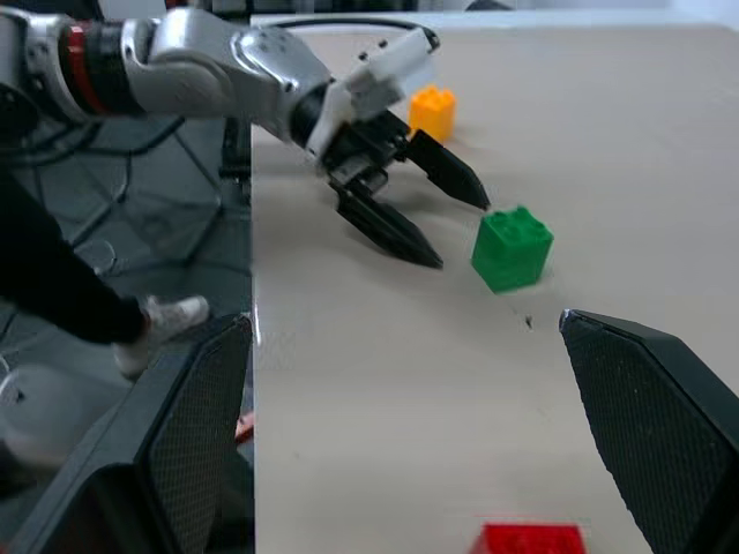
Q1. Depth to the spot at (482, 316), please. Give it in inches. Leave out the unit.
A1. 10.0

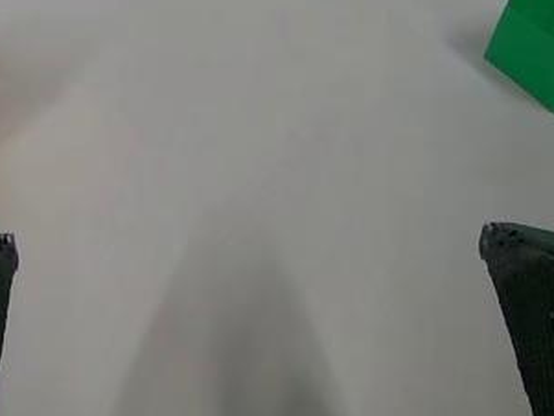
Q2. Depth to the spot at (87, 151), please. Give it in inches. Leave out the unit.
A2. 7.0

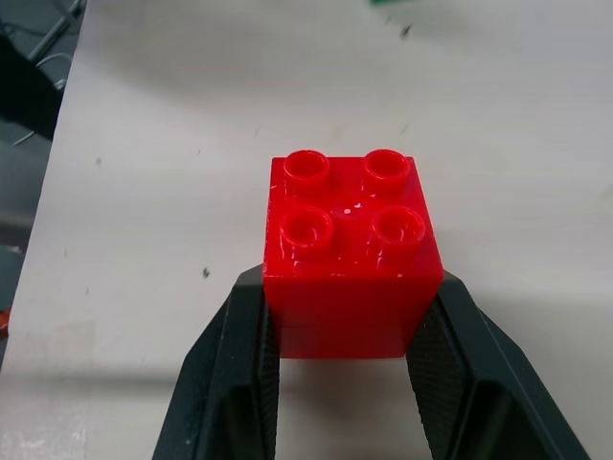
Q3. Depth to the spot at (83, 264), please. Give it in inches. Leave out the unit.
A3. 4.8

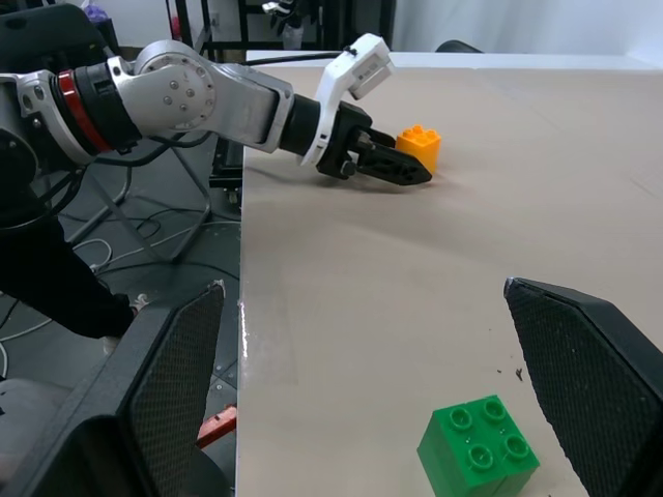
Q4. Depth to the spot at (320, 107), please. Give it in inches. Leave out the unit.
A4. 13.3

